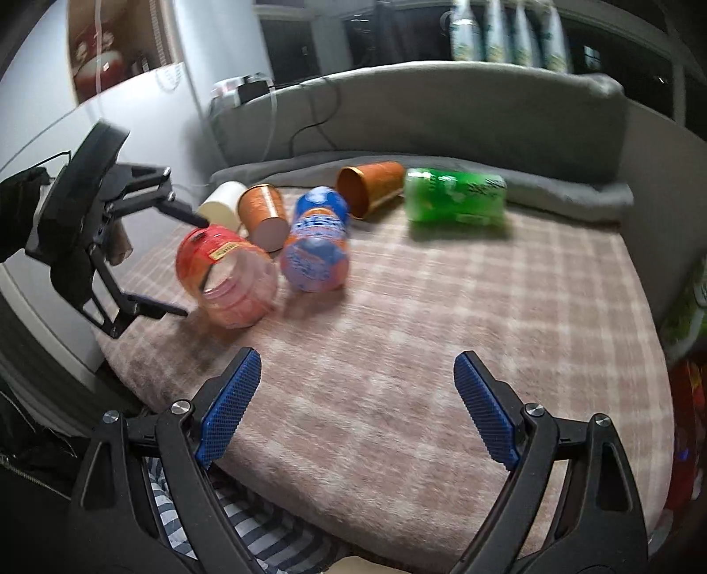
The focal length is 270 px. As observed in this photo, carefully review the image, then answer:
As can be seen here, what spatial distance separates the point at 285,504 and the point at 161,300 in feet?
1.023

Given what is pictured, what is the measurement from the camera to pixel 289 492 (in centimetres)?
13.4

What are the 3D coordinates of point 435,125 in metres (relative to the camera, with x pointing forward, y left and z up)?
(0.352, -0.120, 0.233)

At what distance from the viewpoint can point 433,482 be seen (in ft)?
0.404

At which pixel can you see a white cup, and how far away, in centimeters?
(223, 204), 35.9 centimeters

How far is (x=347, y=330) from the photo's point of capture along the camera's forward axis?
0.738 ft

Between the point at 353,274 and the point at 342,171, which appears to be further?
the point at 342,171

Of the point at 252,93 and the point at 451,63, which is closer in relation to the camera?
the point at 451,63

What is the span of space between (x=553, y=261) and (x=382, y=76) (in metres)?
0.351

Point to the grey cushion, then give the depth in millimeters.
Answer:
(441, 110), 331 millimeters

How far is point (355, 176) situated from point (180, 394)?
326 millimetres

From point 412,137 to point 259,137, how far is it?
13.26 inches

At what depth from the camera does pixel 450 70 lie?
0.283m

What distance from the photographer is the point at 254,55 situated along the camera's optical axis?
595 millimetres

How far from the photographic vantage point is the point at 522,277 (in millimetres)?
229

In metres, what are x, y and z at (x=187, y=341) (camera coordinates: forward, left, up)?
(0.246, 0.180, -0.067)

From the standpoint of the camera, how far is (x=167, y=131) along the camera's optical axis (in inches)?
18.60

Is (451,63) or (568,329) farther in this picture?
(451,63)

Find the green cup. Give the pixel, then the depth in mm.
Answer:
(456,195), 276 mm

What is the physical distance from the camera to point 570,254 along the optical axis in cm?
23.4
